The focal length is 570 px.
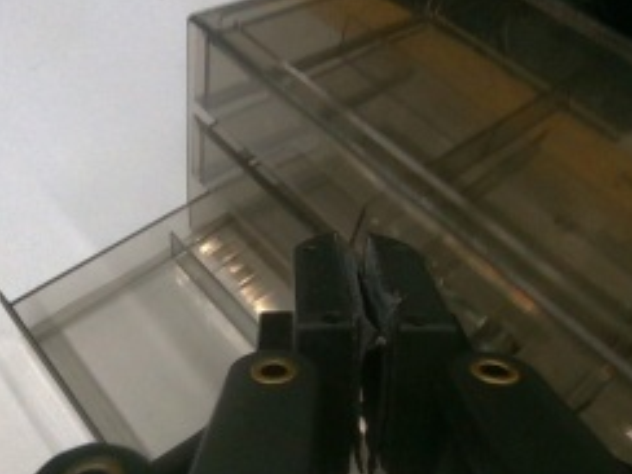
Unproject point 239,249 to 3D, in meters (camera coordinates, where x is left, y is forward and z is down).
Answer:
(0.034, 0.247, 0.006)

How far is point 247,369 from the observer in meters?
0.071

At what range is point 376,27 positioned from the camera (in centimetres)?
22.9

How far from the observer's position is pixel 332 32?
8.33 inches

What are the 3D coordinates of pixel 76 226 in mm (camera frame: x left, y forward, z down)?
(106, 244, -5)

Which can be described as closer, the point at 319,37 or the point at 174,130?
the point at 319,37

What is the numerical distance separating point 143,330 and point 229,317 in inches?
1.34

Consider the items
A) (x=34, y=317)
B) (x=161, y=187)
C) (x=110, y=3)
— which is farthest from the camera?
(x=110, y=3)

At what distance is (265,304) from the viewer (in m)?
0.234

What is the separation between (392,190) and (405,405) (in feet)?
0.256

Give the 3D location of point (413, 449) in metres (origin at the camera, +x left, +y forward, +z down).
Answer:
(-0.014, 0.079, 0.030)

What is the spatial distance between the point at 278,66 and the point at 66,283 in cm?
12.7

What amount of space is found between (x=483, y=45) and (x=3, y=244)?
220 millimetres

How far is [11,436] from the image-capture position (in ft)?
0.607

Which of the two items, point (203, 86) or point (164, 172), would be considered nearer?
point (203, 86)

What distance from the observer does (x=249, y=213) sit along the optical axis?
0.668 feet

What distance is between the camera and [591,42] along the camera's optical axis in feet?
0.713

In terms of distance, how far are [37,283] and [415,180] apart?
16.2 cm

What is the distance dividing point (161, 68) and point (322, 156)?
0.655 feet

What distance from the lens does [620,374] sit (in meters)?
0.118

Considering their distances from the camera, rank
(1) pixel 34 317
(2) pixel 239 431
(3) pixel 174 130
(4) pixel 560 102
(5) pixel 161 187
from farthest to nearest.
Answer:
(3) pixel 174 130, (5) pixel 161 187, (4) pixel 560 102, (1) pixel 34 317, (2) pixel 239 431

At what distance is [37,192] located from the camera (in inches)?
9.94
